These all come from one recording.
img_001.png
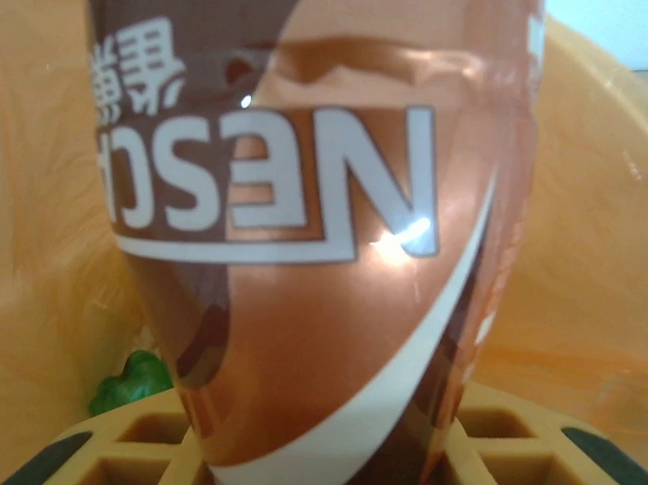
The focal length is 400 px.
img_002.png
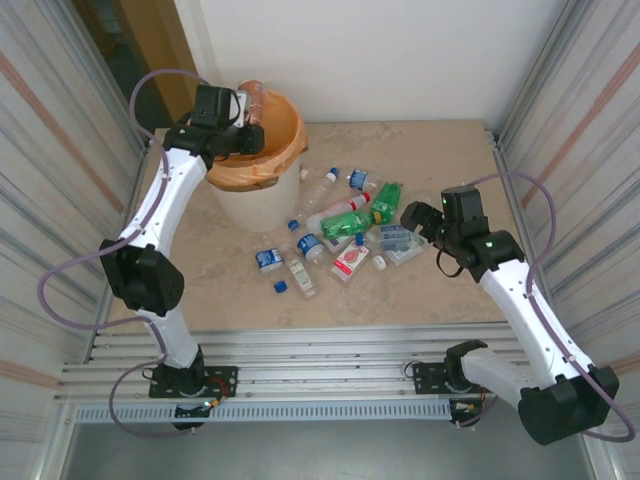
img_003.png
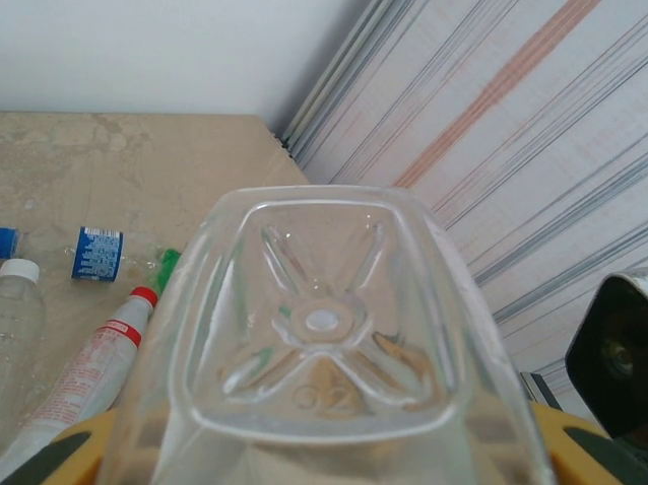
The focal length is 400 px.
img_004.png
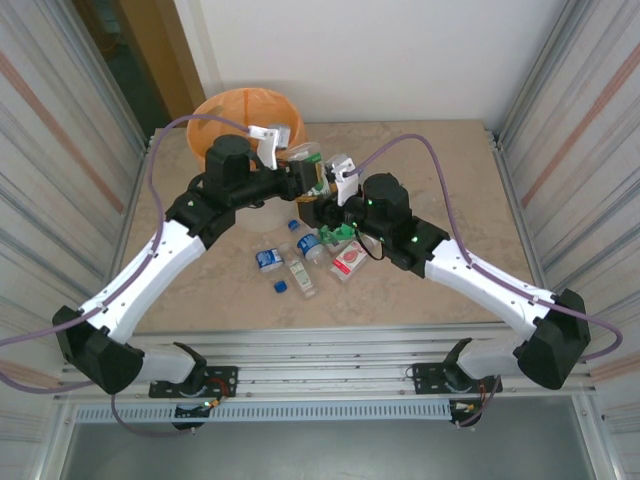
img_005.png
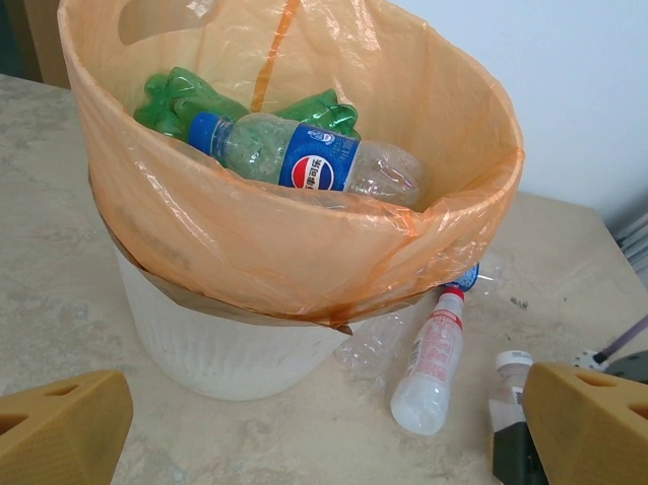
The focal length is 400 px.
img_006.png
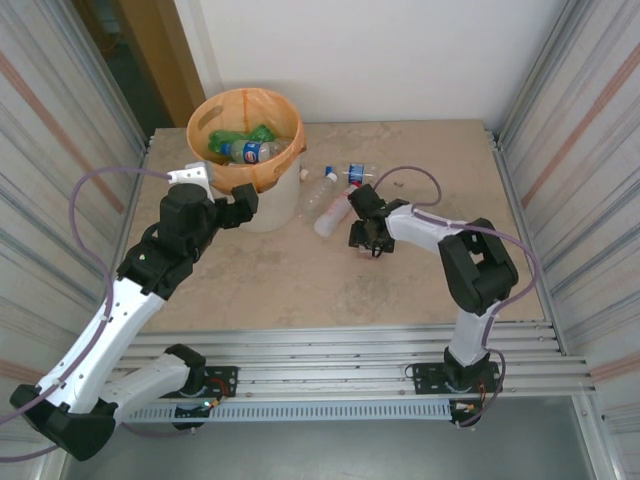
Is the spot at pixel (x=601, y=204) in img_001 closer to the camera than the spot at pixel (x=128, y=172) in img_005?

yes

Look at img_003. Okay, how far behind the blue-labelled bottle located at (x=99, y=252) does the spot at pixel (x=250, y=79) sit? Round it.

14 inches

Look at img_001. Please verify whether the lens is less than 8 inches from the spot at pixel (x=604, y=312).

yes

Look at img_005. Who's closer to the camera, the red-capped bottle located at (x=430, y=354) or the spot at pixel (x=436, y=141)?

the spot at pixel (x=436, y=141)

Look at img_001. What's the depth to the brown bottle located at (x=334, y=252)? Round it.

2 inches

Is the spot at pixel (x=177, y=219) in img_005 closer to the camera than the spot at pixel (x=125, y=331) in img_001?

yes

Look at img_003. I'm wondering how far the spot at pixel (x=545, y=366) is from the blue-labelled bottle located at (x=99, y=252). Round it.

27 inches

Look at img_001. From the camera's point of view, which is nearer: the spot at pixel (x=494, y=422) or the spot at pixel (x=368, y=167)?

the spot at pixel (x=368, y=167)

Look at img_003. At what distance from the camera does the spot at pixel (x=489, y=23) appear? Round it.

24 inches

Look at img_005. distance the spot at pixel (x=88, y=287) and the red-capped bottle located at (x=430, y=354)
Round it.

14 inches

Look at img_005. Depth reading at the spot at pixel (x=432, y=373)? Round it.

16 inches

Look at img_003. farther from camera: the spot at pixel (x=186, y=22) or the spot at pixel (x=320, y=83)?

the spot at pixel (x=320, y=83)

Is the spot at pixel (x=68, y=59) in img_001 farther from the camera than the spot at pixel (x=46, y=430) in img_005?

yes

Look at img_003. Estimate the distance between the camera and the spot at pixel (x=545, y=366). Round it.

27 inches

